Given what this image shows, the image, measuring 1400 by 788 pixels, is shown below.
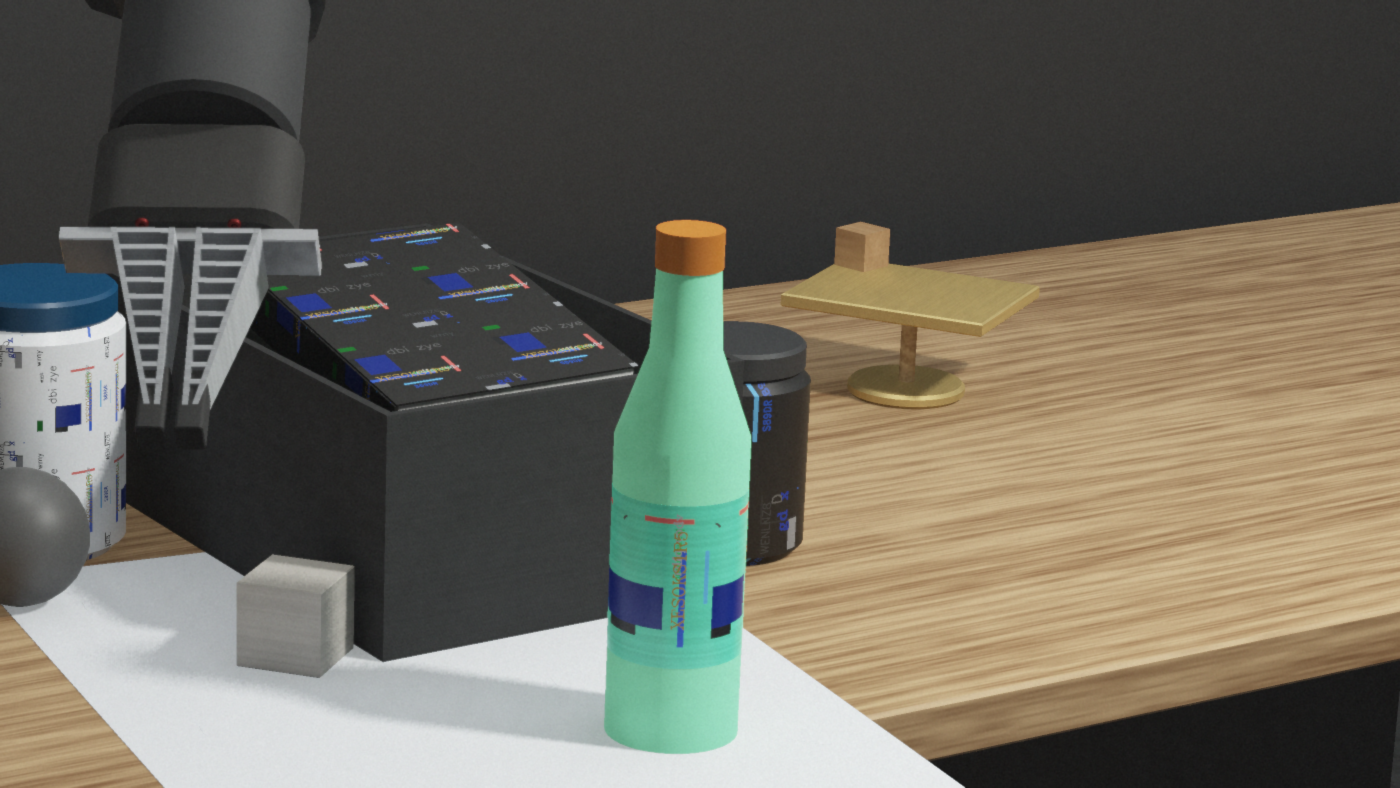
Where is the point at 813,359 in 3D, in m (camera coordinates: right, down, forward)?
(0.068, -0.021, 2.279)

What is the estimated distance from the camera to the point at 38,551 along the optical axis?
1778 millimetres

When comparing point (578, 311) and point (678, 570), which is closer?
point (678, 570)

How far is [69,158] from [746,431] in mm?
716

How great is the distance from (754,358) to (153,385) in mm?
568

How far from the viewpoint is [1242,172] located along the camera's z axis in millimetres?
2735

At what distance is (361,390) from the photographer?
5.919 feet

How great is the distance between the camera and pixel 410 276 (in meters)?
1.915

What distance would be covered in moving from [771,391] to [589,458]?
0.418 ft

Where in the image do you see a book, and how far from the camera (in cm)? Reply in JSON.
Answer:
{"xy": [429, 322], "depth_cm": 186.4}

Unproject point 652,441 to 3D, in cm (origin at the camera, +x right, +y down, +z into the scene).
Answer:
(-2.0, 2.0, 162.9)

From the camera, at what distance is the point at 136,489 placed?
1955 mm

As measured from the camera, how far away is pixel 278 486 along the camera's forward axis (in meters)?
1.823

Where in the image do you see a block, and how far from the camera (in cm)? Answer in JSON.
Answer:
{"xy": [862, 246], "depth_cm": 223.0}

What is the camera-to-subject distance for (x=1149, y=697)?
1813 millimetres

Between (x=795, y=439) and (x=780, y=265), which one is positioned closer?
(x=795, y=439)

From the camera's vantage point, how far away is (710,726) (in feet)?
5.472

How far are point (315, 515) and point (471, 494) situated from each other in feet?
0.272

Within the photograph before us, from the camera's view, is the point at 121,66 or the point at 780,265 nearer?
the point at 121,66
